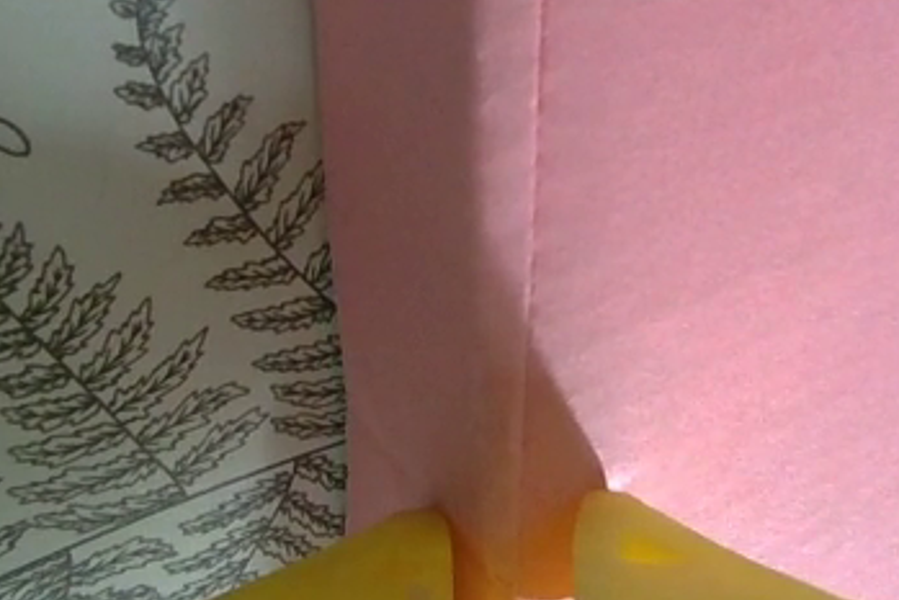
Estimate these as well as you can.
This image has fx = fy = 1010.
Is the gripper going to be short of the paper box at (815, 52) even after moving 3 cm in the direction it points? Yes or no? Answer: no
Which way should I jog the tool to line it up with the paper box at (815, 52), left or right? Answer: right
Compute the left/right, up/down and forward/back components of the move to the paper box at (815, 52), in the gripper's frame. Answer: right by 2.5 cm / up by 4.5 cm / forward by 1.2 cm
